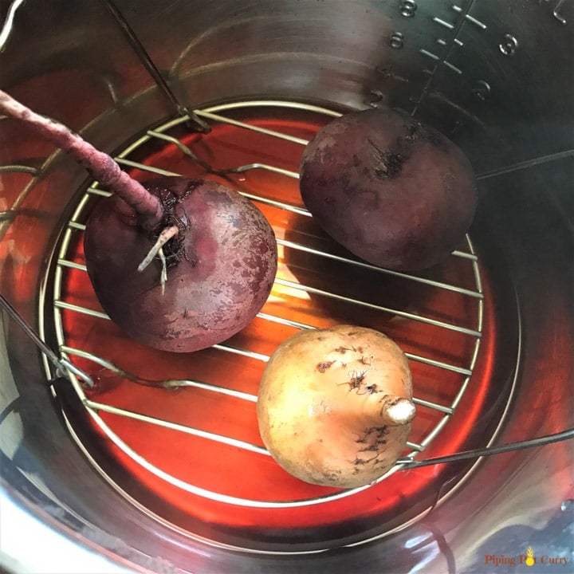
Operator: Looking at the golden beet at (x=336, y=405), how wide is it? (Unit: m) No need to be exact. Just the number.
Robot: 0.06
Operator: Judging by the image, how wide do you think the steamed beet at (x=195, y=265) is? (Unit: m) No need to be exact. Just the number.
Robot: 0.07
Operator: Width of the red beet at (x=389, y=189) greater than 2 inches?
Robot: Yes
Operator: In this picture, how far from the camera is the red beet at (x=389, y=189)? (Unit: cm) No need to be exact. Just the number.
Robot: 34
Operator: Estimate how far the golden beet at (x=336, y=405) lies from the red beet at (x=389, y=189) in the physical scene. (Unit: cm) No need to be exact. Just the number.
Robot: 9
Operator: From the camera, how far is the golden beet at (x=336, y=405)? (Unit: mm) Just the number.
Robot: 303
